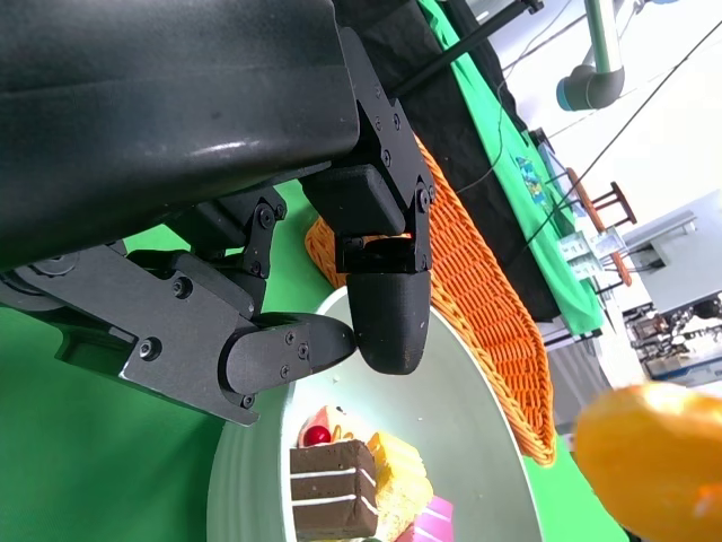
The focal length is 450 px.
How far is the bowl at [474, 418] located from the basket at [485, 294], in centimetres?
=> 19.5 centimetres
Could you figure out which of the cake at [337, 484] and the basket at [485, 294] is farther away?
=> the basket
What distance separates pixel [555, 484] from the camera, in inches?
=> 22.6 inches
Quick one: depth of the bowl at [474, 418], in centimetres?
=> 31.2 centimetres
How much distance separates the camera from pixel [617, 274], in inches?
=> 42.9 inches
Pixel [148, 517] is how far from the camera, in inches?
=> 7.4 inches
